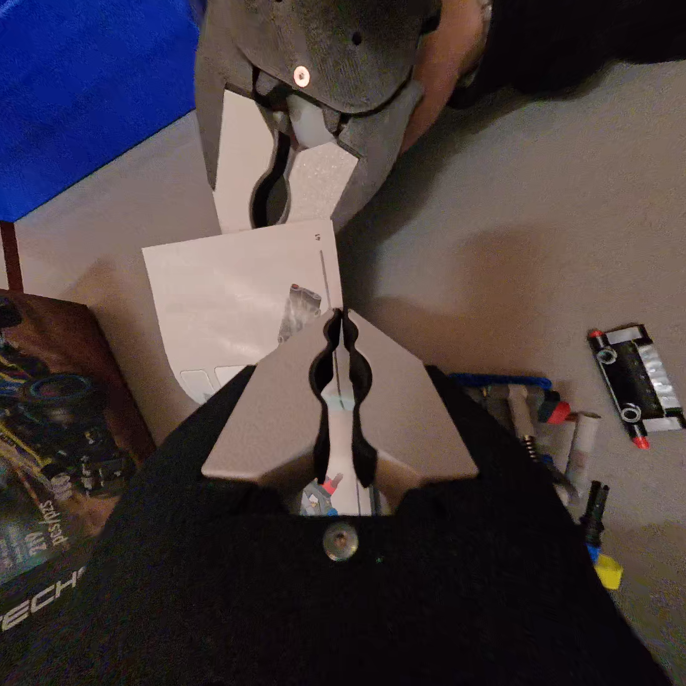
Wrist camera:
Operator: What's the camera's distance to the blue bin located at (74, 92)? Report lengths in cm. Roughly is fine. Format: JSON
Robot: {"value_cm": 21}
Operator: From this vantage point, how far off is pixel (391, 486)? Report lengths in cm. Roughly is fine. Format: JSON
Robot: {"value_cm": 7}
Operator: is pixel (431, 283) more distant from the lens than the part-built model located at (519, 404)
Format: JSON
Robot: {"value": true}
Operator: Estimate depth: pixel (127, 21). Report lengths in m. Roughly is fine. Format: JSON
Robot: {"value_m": 0.18}
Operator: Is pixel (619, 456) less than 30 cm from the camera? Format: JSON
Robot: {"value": true}
